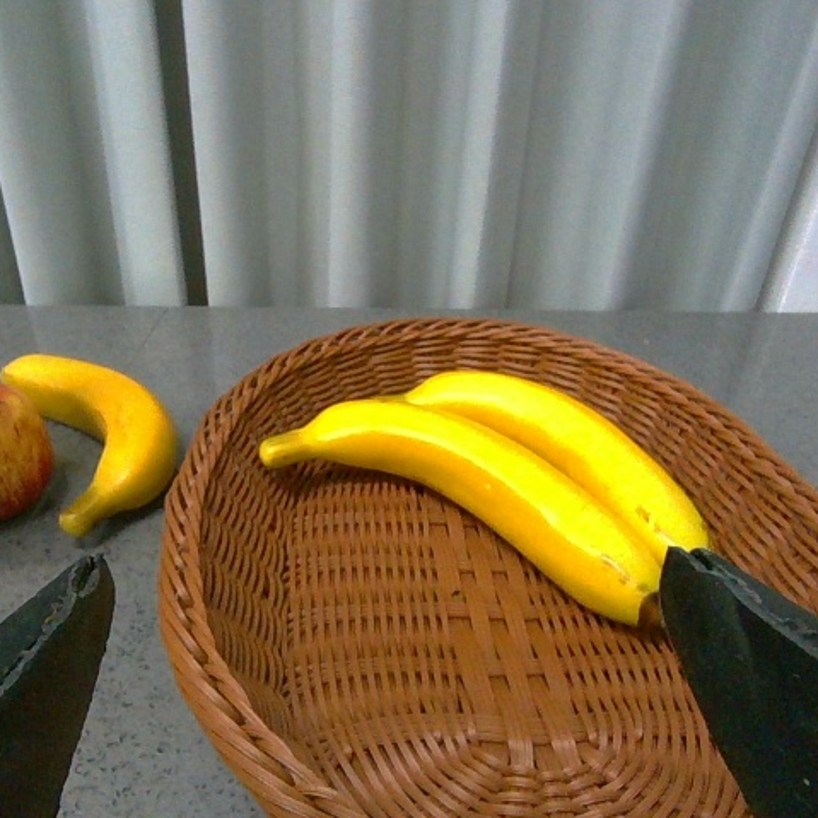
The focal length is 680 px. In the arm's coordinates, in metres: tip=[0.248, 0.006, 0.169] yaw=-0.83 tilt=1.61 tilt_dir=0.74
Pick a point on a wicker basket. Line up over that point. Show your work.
Wicker basket: pixel (227, 596)
Spot straight below the gripper: below the picture
Gap right in the picture ≈ -0.044 m
Gap up in the picture ≈ 0.120 m
Picture right, in the arm's axes = (cos(yaw), sin(yaw)) = (cos(-0.83), sin(-0.83)) = (0.675, -0.738)
Picture up, in the arm's axes = (-sin(yaw), cos(yaw)) = (0.738, 0.675)
Move = gap right × picture right + gap up × picture up = -0.044 × (0.675, -0.738) + 0.120 × (0.738, 0.675) = (0.059, 0.113) m
Target = tip + move = (0.248, 0.006) + (0.059, 0.113) = (0.307, 0.119) m
Length of the move = √(0.059² + 0.113²) = 0.127 m
Lined up before the move (within 0.02 m)? 0.127 ≥ 0.02, so no
